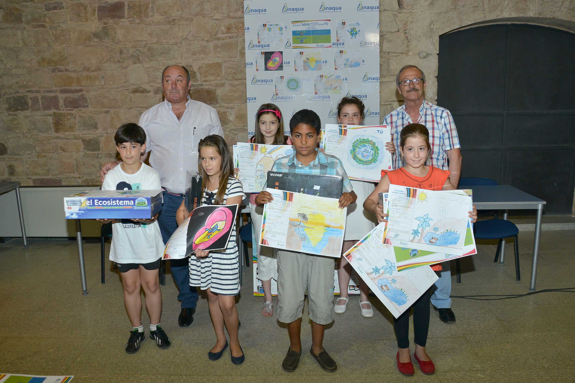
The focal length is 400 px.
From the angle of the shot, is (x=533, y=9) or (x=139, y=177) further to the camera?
(x=533, y=9)

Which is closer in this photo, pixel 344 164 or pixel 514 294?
pixel 344 164

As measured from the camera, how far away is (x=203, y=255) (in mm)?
2236

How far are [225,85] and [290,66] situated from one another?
86cm

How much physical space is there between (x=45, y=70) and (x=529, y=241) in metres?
6.43

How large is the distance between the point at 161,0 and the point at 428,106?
3.62 metres

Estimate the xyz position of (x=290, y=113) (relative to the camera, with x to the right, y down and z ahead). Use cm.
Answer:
(4, -94, 482)

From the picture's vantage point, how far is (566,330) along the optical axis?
2803 mm

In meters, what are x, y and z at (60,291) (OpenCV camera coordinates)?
(-2.12, 0.94, 3.71)

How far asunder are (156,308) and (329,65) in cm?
337

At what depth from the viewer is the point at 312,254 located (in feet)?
7.59

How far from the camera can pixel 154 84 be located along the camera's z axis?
5.00 meters

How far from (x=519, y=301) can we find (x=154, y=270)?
291 centimetres

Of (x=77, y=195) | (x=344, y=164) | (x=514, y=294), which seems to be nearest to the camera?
(x=77, y=195)

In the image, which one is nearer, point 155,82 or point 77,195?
point 77,195

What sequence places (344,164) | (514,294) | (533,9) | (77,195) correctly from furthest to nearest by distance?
(533,9) → (514,294) → (344,164) → (77,195)

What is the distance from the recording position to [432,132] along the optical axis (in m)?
2.98

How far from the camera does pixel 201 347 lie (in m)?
2.72

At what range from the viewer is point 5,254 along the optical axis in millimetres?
4836

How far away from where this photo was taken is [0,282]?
3.95 metres

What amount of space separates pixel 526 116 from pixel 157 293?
517 cm

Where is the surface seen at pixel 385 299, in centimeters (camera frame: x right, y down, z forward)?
(55, 61, 224)

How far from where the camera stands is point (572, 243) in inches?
185
